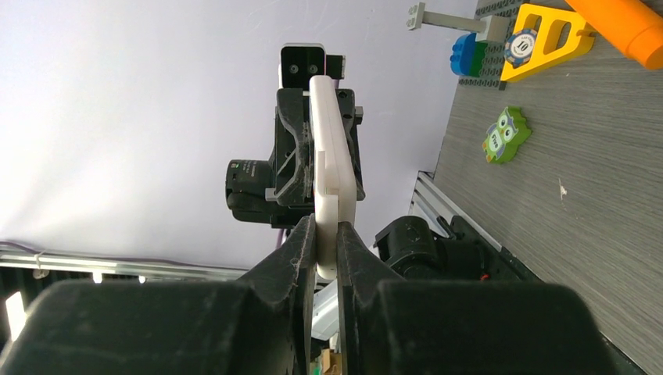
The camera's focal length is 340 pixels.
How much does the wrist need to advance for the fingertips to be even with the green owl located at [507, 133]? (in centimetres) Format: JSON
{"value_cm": 24.5}
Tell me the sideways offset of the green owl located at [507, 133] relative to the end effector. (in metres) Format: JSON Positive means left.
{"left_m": -0.224}
